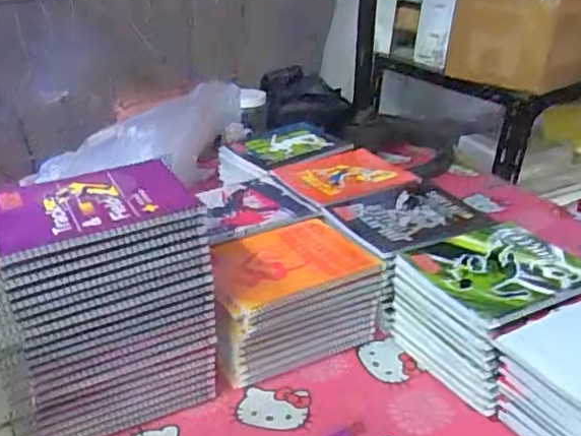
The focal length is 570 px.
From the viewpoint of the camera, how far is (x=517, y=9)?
109.0 centimetres

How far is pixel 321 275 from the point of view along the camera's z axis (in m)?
0.700

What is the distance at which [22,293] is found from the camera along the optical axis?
19.36 inches

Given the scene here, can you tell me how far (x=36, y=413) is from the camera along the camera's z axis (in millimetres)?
552

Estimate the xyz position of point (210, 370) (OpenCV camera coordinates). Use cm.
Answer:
(-9.3, 17.7, 65.0)

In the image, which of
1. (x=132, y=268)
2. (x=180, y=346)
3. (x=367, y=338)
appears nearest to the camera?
(x=132, y=268)

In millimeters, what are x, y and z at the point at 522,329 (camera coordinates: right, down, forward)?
(235, 115, 618)

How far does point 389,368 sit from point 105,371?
35.4cm

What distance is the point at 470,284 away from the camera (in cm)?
69.6

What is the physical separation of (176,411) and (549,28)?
3.108ft

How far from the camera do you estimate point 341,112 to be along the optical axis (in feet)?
4.369

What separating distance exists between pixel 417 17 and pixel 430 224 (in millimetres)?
751

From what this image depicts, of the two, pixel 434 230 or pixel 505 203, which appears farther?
pixel 505 203

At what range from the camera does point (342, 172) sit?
973mm

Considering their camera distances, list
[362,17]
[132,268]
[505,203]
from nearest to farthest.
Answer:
[132,268], [505,203], [362,17]

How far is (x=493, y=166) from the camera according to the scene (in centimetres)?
132.2

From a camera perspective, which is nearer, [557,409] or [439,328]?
[557,409]

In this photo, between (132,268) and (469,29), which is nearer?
(132,268)

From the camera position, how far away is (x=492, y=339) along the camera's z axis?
62.3 cm

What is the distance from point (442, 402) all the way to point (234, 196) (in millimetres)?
424

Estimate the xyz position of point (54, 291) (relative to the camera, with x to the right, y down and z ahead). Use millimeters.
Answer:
(-221, 69, 509)

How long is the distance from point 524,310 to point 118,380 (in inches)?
17.56

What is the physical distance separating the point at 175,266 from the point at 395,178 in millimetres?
482
